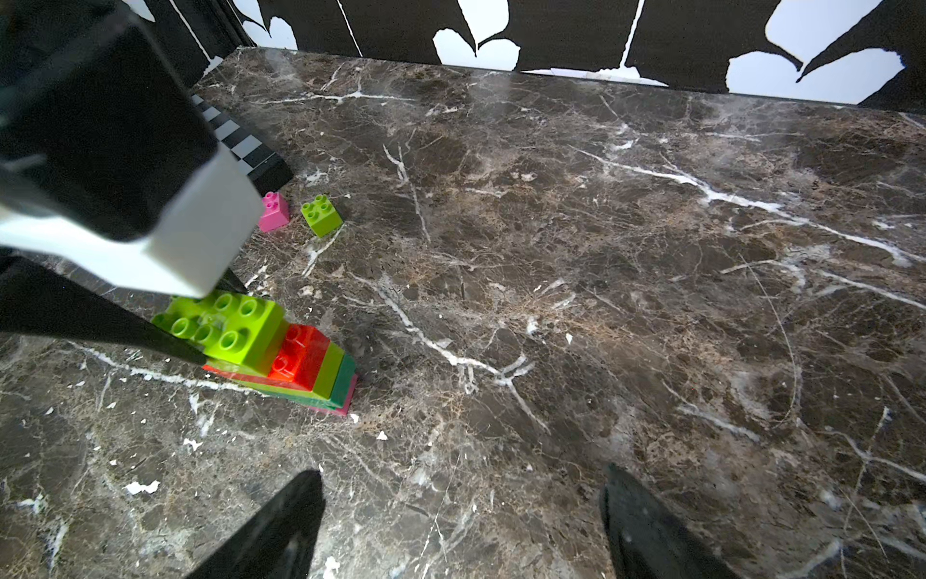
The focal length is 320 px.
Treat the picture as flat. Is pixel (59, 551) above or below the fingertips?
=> In the picture, pixel (59, 551) is below the fingertips.
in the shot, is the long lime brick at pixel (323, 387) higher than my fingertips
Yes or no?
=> Yes.
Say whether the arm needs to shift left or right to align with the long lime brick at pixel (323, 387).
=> For the long lime brick at pixel (323, 387), it's left.
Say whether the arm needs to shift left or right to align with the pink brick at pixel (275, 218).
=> For the pink brick at pixel (275, 218), it's left.
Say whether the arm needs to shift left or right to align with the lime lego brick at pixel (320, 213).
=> For the lime lego brick at pixel (320, 213), it's left.
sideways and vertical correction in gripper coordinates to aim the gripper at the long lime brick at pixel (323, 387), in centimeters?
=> In the gripper frame, pointing the fingers straight at the long lime brick at pixel (323, 387) calls for a shift of 8.6 cm left and 4.9 cm down.
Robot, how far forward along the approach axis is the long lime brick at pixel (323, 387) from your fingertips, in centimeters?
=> Still 9.4 cm.
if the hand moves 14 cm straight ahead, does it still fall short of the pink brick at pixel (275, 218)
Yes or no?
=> yes
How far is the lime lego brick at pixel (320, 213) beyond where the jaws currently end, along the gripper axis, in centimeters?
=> Something like 28.6 cm.
